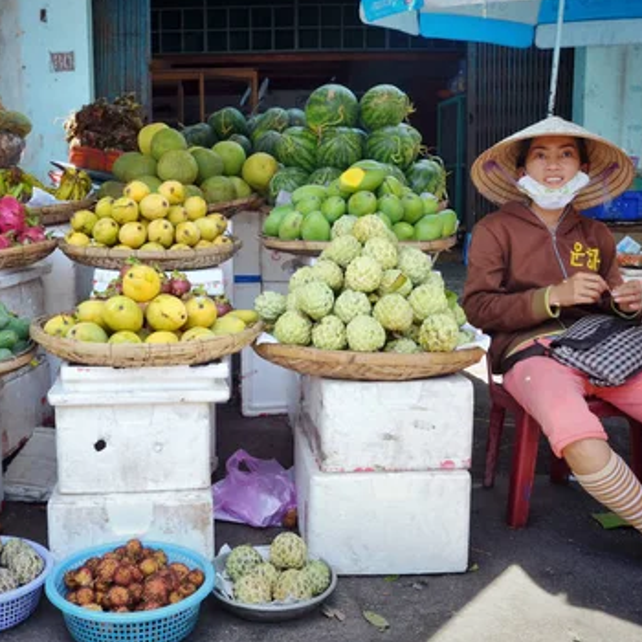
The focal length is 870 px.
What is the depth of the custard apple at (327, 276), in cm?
304.5
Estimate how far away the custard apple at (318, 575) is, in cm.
269.1
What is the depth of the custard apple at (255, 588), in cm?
263.5
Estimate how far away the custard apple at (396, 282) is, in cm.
298.2
